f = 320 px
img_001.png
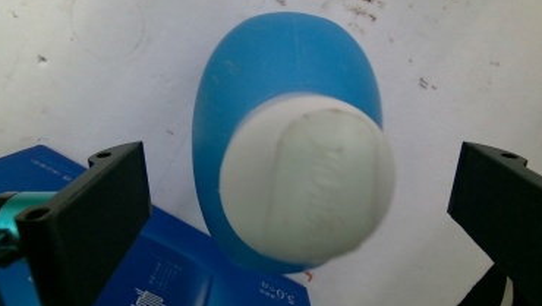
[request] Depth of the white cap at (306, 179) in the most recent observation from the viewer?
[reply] 0.048 m.
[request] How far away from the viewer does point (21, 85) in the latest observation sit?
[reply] 0.228 m.
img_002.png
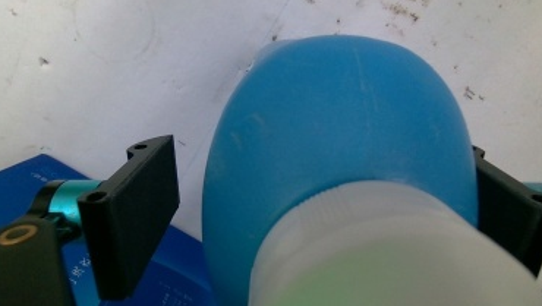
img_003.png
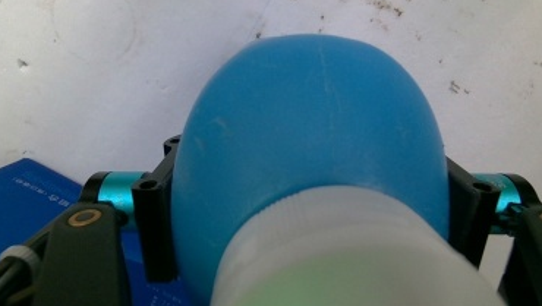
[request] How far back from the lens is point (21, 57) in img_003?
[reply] 0.199 m.
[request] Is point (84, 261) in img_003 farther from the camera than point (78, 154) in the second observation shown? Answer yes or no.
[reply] No.
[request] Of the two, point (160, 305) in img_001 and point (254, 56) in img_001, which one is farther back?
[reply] Point (160, 305) in img_001.
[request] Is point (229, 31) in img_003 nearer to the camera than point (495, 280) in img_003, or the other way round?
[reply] Point (229, 31) in img_003.
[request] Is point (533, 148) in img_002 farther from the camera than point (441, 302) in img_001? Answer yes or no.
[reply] No.
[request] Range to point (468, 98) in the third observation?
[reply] 0.221 m.
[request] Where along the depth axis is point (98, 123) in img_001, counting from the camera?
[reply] 0.239 m.
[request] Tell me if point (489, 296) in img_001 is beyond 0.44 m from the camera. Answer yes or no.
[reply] No.
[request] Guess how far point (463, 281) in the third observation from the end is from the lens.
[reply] 0.302 m.
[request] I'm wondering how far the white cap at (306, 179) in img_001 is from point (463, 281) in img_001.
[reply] 0.331 m.
